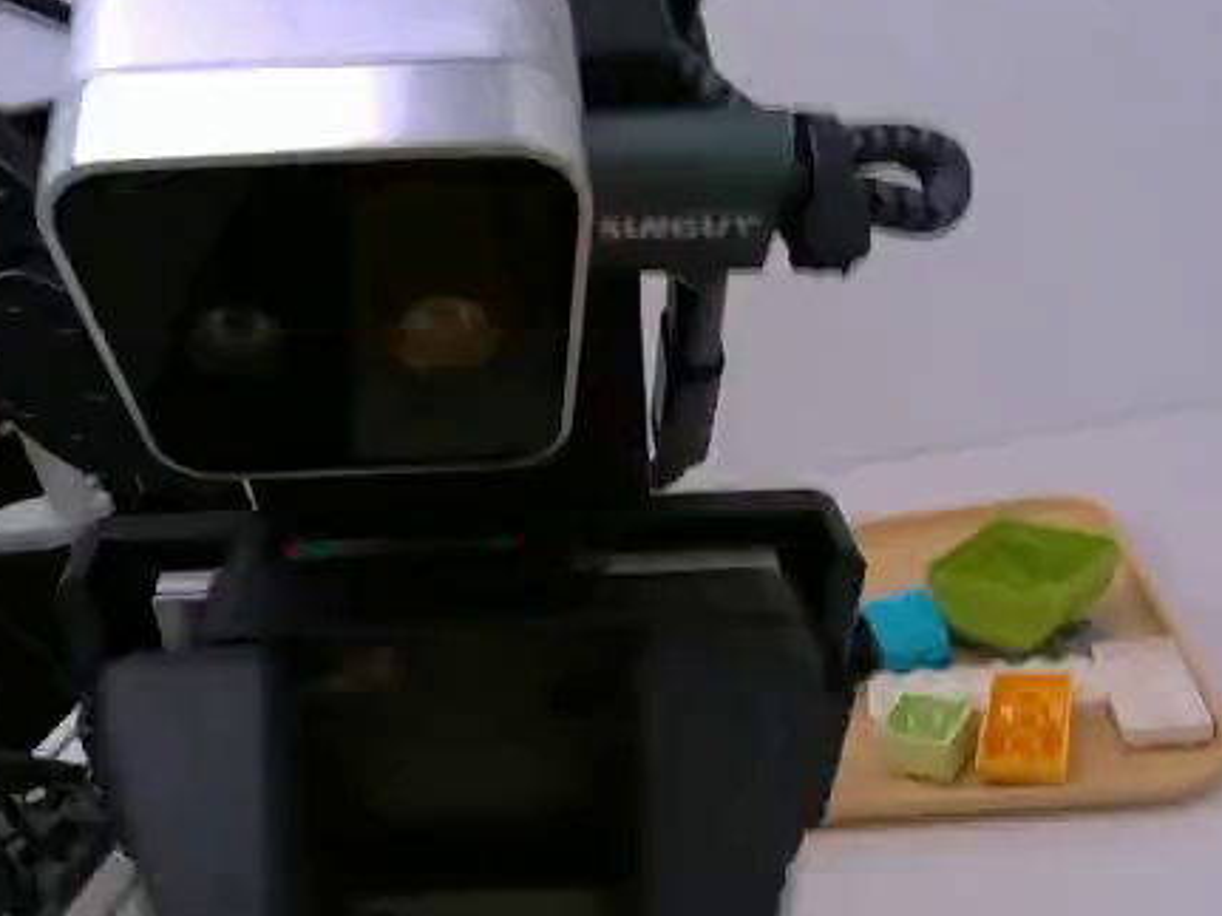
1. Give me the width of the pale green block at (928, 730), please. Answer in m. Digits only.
0.037
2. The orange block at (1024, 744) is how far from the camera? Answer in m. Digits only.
0.441
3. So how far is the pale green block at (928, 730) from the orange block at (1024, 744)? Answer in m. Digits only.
0.037
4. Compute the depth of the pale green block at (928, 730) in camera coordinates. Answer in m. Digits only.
0.459
